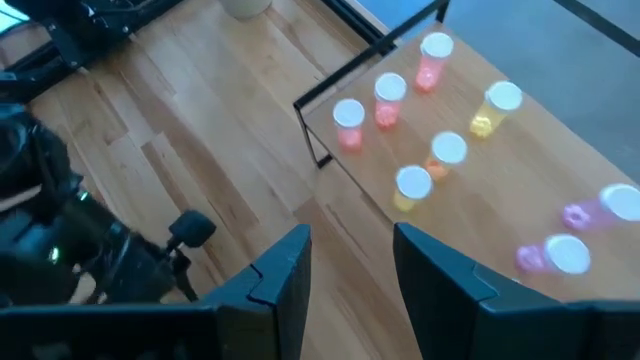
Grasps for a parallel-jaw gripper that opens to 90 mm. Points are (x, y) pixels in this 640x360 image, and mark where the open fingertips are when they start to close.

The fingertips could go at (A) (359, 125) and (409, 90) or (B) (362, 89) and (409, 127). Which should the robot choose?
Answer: B

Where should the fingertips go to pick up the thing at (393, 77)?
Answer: [[362, 101], [413, 107]]

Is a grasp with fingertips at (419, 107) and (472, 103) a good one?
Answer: No

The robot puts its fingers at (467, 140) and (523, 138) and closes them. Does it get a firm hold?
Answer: No

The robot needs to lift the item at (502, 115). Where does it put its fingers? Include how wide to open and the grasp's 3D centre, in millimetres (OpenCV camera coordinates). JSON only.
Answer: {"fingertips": [[468, 100], [516, 128]], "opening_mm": 49, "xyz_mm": [152, -61, 298]}

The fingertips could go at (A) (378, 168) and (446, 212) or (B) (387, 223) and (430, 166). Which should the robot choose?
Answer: A

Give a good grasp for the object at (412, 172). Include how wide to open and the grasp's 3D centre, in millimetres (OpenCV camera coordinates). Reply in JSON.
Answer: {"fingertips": [[383, 180], [435, 206]], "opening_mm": 49, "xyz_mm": [71, 11, 283]}

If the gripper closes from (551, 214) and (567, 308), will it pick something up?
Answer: Yes

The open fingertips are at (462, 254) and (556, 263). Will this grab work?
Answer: No

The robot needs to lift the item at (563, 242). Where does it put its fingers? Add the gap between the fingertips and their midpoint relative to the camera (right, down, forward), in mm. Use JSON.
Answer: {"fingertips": [[534, 228], [558, 291]], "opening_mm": 50, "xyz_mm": [175, 62, 255]}

